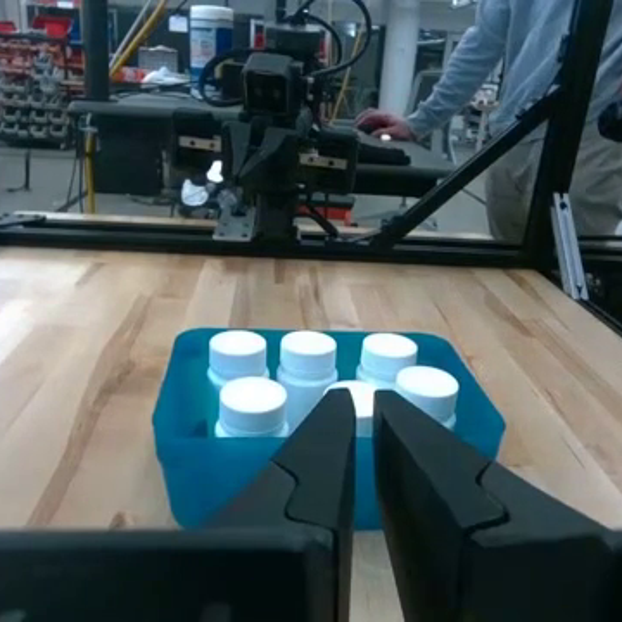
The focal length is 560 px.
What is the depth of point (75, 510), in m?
0.342
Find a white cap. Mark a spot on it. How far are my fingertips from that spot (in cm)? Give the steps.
Where the fingertips would meet: at (365, 414), depth ≈ 11.0 cm
White cap: at (253, 396), depth ≈ 29.9 cm
Forward = object depth - fingertip depth = 29.9 - 11.0 = 18.9 cm
Right of the fingertips ≈ -4.3 cm
Down from the fingertips ≈ 2.4 cm
Straight-line distance = √(forward² + right² + down²) = √(18.9² + (-4.3)² + 2.4²) = 19.5 cm
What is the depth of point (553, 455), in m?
0.431
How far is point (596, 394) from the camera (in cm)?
51.6
